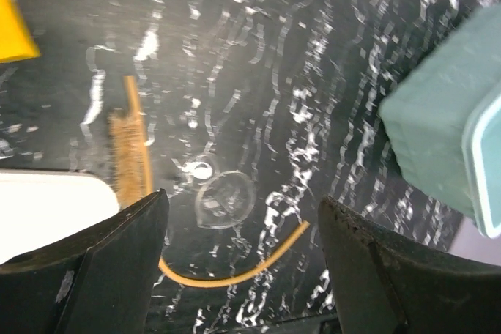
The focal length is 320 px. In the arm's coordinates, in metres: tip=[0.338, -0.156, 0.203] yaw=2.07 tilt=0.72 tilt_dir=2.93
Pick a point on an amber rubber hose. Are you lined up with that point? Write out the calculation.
Amber rubber hose: at (215, 283)
Going straight down, the gripper lands at: (146, 120)
Offset right in the picture ~ 0.064 m
Offset up in the picture ~ -0.218 m
Picture right, in the arm's axes = (cos(yaw), sin(yaw)) = (cos(2.07), sin(2.07)) = (-0.479, 0.878)
Picture up, in the arm's axes = (-sin(yaw), cos(yaw)) = (-0.878, -0.479)
Move = offset right * picture right + offset up * picture up = 0.064 * (-0.479, 0.878) + (-0.218) * (-0.878, -0.479) = (0.161, 0.161) m
Goal = tip + move = (0.338, -0.156) + (0.161, 0.161) = (0.499, 0.005) m
Length of the move = sqrt(0.161**2 + 0.161**2) = 0.228 m
Lined up (within 0.02 m)? 0.228 >= 0.02, so no
